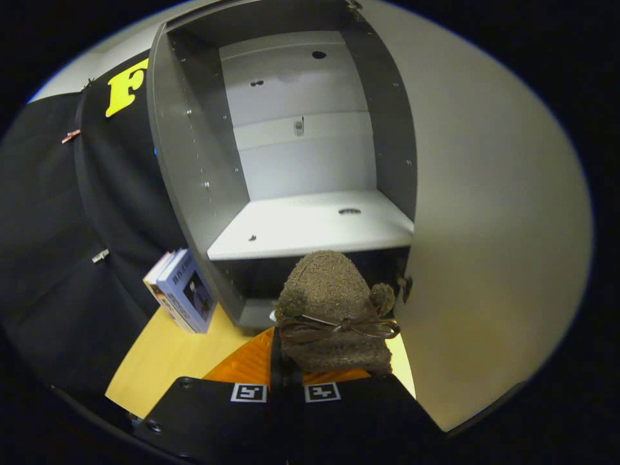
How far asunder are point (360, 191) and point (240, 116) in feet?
1.230

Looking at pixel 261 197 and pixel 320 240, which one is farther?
pixel 261 197

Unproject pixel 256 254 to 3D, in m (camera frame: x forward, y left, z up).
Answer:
(0.296, 0.076, -0.037)

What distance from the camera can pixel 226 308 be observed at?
0.349m

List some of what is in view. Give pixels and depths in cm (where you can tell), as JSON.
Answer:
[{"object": "yellow tabletop", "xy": [161, 361], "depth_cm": 36.0}, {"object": "cabinet", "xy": [193, 161], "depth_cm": 28.3}, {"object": "shoe", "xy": [334, 310]}, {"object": "orange mat", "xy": [248, 365], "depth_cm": 8.4}, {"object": "door", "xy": [490, 227]}, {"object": "pale shelf", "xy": [309, 227], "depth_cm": 34.7}]

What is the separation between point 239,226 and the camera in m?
0.387

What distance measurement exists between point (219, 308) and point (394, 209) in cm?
57.6

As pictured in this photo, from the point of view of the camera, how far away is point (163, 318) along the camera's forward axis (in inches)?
20.56

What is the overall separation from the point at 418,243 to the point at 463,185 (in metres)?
0.132

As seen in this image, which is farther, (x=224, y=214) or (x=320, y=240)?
(x=224, y=214)

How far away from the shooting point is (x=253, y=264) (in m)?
0.518

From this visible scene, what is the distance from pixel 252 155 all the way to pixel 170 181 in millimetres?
309

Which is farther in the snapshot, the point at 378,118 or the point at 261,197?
the point at 261,197

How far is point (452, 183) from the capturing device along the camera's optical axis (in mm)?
172

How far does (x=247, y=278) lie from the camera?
0.462 metres

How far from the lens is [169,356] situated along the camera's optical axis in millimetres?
386

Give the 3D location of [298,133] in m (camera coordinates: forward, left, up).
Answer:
(0.470, 0.024, 0.281)

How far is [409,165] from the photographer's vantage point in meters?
0.291
